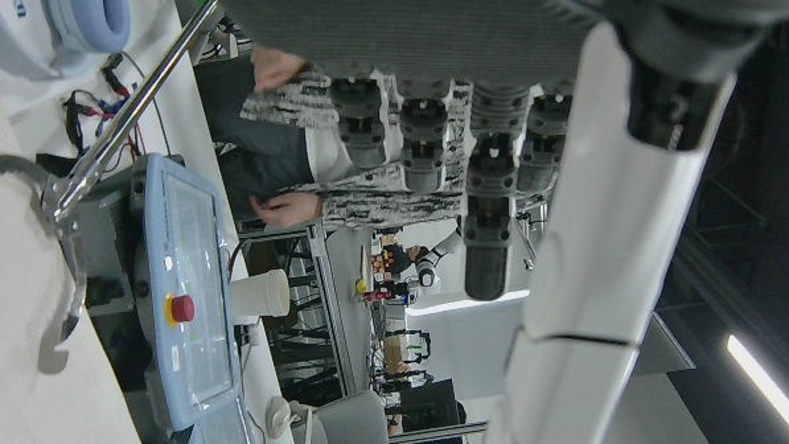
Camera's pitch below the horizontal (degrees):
4 deg
